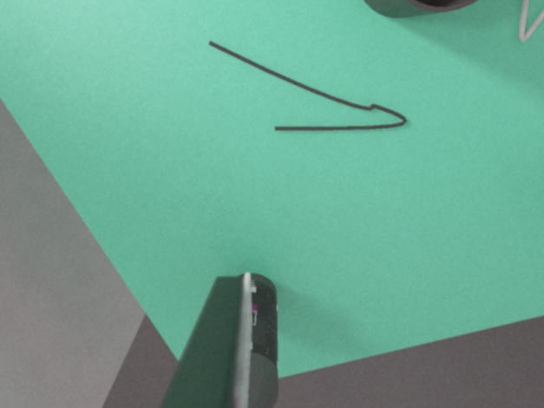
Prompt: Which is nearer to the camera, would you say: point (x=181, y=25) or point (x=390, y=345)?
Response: point (x=181, y=25)

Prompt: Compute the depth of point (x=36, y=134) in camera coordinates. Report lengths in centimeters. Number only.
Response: 36.7

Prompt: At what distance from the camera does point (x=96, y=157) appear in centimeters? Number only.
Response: 37.8

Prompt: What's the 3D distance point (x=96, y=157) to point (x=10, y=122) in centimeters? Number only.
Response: 37.9

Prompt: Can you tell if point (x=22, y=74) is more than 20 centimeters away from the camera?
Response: Yes.

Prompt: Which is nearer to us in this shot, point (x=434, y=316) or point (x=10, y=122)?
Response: point (x=434, y=316)

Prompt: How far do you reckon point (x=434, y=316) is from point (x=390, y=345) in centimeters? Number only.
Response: 7.6

